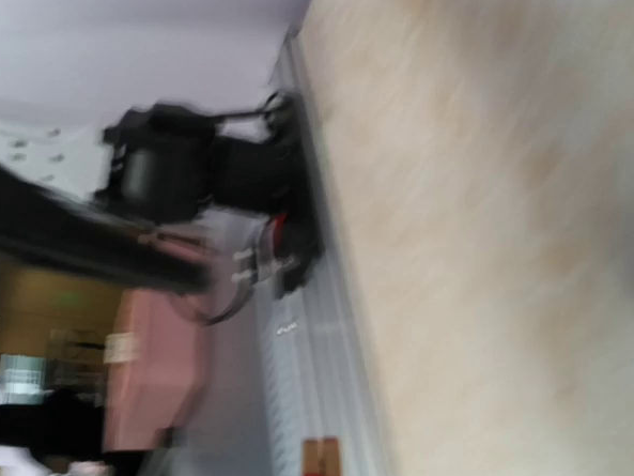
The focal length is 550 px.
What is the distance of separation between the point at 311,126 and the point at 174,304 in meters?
0.346

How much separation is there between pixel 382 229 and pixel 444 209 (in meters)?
0.059

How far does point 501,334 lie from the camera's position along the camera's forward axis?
0.197m

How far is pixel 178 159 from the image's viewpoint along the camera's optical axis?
381 mm

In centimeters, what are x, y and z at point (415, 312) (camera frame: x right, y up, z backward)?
(4.7, -3.6, -25.6)

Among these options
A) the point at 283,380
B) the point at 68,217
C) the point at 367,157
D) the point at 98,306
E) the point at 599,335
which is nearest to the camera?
the point at 68,217

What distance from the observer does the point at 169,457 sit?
85.9 cm

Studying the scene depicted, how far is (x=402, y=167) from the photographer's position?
291 millimetres

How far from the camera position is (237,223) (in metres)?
0.630

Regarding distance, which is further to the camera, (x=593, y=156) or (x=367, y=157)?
(x=367, y=157)

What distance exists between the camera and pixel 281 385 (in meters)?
0.405

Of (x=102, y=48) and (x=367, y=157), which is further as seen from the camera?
(x=102, y=48)

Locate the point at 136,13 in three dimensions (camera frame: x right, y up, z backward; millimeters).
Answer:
(-197, 245, -553)

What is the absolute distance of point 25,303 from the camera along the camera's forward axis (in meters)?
3.447

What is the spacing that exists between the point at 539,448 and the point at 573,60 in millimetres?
136

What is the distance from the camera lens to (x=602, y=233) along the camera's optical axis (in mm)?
160

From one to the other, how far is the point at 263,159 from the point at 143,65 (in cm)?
28.6

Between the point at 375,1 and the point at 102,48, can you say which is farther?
the point at 102,48

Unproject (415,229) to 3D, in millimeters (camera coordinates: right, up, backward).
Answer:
(49, 4, -269)

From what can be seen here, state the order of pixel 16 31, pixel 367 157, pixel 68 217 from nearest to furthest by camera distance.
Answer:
pixel 68 217 → pixel 367 157 → pixel 16 31

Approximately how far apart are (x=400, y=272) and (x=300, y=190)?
157 millimetres

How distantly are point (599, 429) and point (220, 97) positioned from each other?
603 millimetres

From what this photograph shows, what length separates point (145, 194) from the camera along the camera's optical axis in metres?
0.383
